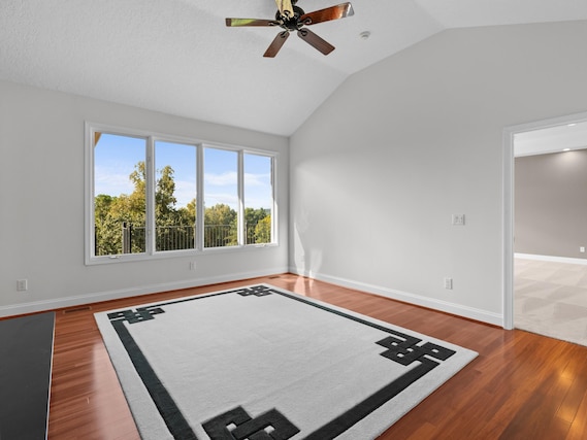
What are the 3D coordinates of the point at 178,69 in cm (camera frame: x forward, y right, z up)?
(397, -145, 192)

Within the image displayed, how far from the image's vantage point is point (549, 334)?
2982 mm

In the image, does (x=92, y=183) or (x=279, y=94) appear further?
(x=279, y=94)

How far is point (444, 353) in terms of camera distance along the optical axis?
8.38ft

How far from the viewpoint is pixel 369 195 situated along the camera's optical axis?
15.0 feet

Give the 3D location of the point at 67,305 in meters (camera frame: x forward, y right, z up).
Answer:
(3.90, -2.81, -1.07)

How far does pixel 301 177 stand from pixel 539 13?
3.80m

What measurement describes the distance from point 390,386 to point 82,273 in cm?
392

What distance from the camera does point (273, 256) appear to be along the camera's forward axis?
5927 millimetres

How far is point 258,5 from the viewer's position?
3.21 meters

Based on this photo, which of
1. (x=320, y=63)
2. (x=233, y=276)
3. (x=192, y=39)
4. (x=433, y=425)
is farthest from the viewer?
(x=233, y=276)

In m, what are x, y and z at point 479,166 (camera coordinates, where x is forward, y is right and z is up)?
(3.40, 2.05, 0.59)

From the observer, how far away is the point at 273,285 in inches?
195

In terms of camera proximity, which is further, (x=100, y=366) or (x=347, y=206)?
(x=347, y=206)

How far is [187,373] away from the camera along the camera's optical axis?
229 cm

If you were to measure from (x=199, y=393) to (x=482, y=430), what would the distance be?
5.53 ft

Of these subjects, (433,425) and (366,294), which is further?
(366,294)

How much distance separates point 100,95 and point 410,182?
418cm

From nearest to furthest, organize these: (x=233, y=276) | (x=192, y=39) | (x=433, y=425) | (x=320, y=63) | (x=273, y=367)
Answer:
(x=433, y=425) < (x=273, y=367) < (x=192, y=39) < (x=320, y=63) < (x=233, y=276)

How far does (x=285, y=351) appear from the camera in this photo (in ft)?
8.63

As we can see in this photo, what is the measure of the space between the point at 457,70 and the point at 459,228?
1.82 m

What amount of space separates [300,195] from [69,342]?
4.00m

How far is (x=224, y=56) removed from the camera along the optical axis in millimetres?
3946
